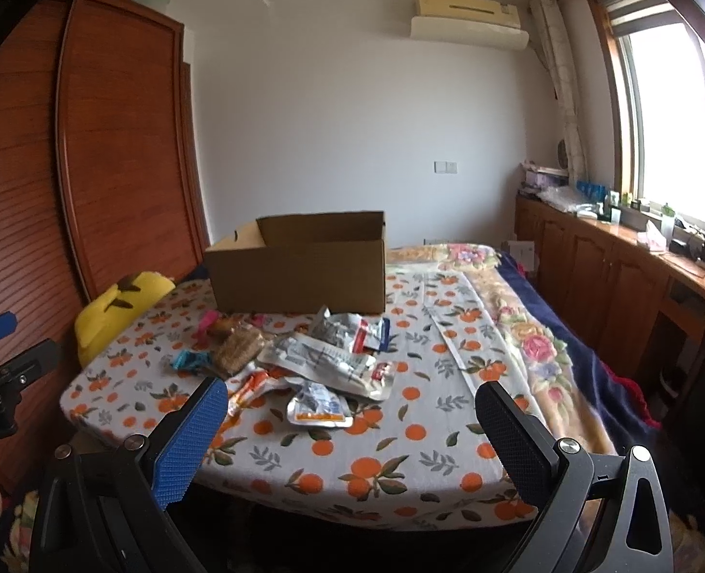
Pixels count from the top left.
depth reading for the floral blanket at pixel <529, 332> (cm): 79
distance camera to the surface at <130, 406> (cm): 29
3D distance between the surface at <444, 152> and the floral blanket at pixel <529, 332> (cm): 162
the surface at <444, 152> depth from viewpoint (cm): 196
the surface at <283, 65> z-depth (cm): 174
the surface at <196, 137> observed depth (cm): 199
the surface at <262, 59> distance to camera (cm): 171
